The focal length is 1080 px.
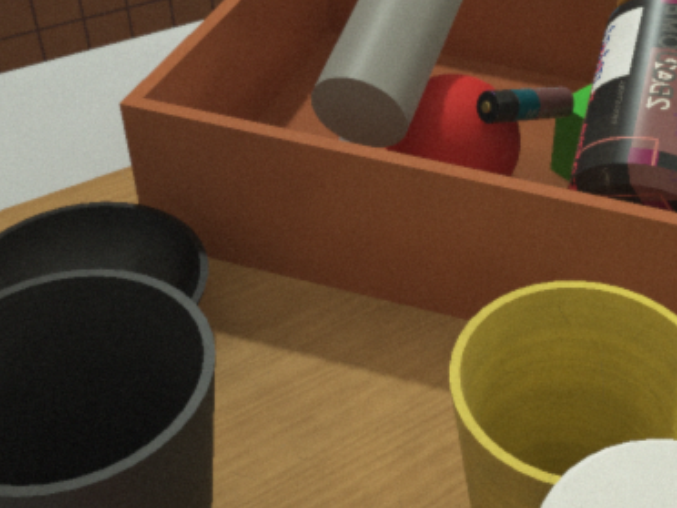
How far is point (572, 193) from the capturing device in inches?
15.60

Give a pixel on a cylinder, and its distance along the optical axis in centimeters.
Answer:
(390, 44), 44.4 centimeters

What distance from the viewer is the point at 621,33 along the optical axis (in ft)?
1.437

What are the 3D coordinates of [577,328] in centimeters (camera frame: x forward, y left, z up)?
(35.1, -7.9, -2.5)

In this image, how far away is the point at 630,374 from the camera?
0.351m

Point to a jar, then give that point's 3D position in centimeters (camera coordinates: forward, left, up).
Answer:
(666, 95), at (41.0, -12.9, 6.2)

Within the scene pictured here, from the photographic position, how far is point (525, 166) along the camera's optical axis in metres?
0.526

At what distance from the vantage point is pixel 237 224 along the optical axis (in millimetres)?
471

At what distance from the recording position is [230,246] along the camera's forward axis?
481mm

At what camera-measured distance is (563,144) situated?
19.97 inches

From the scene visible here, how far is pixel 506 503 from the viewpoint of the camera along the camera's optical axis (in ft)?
1.017

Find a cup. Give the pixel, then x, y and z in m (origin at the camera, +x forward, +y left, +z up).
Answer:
(566,399), at (0.368, -0.078, -0.050)
